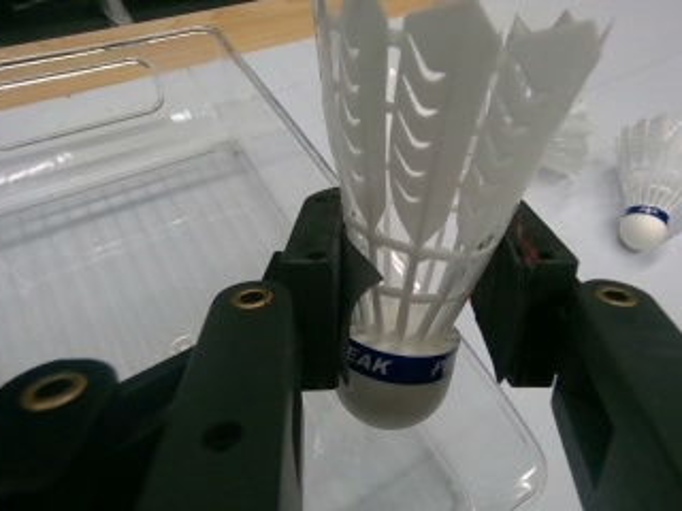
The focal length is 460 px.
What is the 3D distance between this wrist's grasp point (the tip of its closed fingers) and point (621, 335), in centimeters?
5.2

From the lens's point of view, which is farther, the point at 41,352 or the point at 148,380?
the point at 41,352

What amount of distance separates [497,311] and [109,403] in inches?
2.71

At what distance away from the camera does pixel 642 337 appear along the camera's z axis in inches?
2.53

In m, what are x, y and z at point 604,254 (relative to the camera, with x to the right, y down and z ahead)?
(0.164, -0.001, 0.272)

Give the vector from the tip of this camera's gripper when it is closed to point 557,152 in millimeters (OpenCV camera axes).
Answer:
(120, -60, 171)

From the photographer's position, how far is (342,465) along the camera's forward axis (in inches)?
7.85

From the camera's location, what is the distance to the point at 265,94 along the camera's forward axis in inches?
8.49

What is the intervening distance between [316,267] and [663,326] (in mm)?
56

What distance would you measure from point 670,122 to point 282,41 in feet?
0.991

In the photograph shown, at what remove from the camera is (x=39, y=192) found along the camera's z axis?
274 millimetres

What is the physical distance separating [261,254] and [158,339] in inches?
2.60

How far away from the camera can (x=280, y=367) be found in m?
0.064

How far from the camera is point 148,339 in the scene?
22.8cm

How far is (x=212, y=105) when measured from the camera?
0.321 m

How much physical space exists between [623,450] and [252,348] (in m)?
0.052

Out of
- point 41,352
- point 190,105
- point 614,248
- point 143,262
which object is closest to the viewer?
point 41,352

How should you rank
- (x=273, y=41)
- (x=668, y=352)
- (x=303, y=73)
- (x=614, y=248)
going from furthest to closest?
1. (x=273, y=41)
2. (x=303, y=73)
3. (x=614, y=248)
4. (x=668, y=352)

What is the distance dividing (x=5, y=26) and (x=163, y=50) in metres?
1.593

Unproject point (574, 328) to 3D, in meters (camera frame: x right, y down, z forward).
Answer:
(0.040, 0.012, 0.075)

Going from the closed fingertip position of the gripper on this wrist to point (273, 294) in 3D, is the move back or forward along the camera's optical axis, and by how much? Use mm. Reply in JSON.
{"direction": "back", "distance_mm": 27}

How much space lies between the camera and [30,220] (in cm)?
26.3

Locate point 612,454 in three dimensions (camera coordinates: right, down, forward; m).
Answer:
(0.037, 0.027, 0.060)

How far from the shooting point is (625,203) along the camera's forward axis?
0.275 metres

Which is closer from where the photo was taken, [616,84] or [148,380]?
[148,380]

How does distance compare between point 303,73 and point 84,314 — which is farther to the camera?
point 303,73

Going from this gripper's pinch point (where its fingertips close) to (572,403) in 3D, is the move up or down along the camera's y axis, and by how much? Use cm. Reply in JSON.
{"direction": "down", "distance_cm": 3.0}
